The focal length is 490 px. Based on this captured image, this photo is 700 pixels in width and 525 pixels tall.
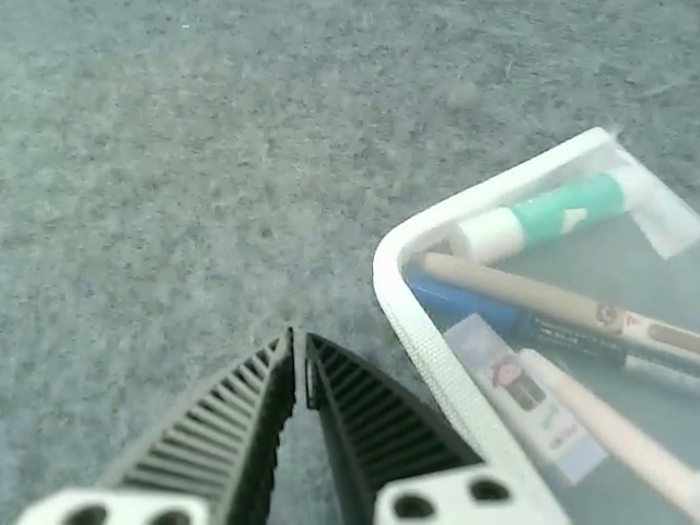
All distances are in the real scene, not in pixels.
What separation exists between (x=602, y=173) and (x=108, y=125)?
0.209 metres

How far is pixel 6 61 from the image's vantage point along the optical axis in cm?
23.9

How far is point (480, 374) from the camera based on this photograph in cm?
16.3

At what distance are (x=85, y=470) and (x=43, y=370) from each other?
3.9cm

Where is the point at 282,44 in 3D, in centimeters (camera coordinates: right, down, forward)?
(-3.2, -10.7, 24.0)

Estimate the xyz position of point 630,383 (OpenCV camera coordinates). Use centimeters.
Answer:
(9.3, 3.9, 16.4)

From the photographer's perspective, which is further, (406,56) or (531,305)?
(406,56)

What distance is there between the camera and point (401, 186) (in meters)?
0.200

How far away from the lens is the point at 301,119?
21.8 cm

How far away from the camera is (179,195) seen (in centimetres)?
20.1

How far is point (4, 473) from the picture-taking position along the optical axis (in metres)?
0.155

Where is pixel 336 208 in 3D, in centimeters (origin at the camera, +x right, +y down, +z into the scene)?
(-0.5, -2.3, 19.7)

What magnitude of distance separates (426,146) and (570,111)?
0.217 feet

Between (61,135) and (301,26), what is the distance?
0.402 feet

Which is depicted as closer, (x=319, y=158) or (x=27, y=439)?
(x=27, y=439)

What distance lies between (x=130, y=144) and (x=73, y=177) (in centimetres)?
2.7

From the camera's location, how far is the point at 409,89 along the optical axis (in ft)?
0.737

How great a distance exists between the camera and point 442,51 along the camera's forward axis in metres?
0.235

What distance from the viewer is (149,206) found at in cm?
19.9

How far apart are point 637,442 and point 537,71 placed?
0.529 feet

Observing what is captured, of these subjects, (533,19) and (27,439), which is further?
(533,19)
